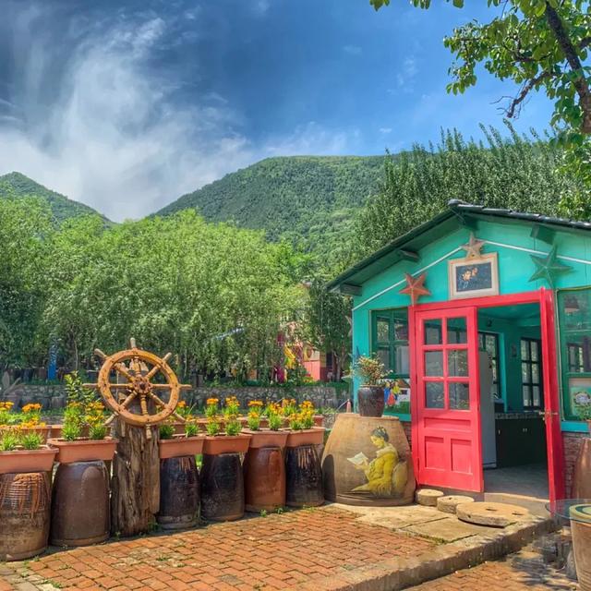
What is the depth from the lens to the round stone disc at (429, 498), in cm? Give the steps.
Edges: (416, 492), (444, 495)
True span across the view ≈ 34.2 cm
Span in pixels = √((444 - 416)² + (495 - 492)²) = 28 px
Focal length ≈ 570 px
Depth = focal length × true span / span in pixels = 570 × 34.2 / 28 = 696.2 cm
